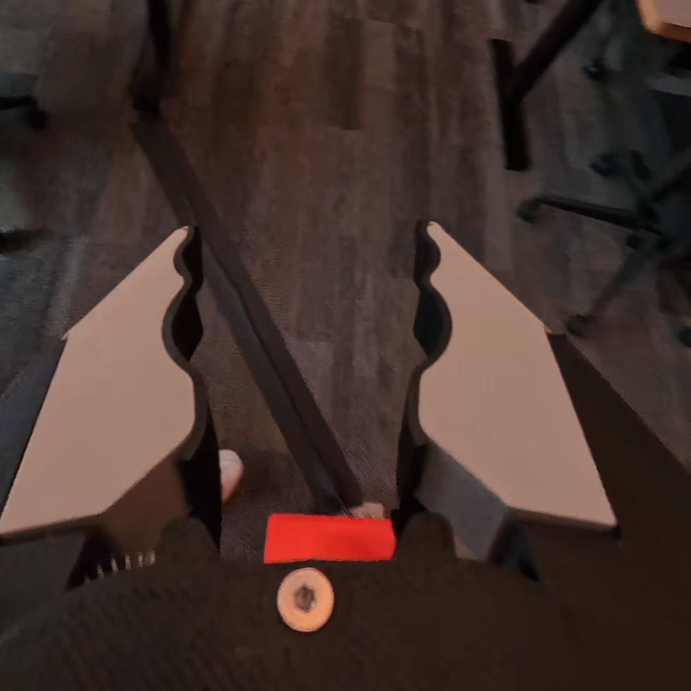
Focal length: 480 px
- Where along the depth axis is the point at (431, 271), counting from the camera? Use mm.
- about 110 mm
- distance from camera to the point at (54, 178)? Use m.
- about 1.227 m
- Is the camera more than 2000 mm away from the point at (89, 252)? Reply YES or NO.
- NO
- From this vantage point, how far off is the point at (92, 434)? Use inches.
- about 2.9 in
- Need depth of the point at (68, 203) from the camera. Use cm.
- about 122.6 cm
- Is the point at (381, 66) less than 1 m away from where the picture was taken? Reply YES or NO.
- NO
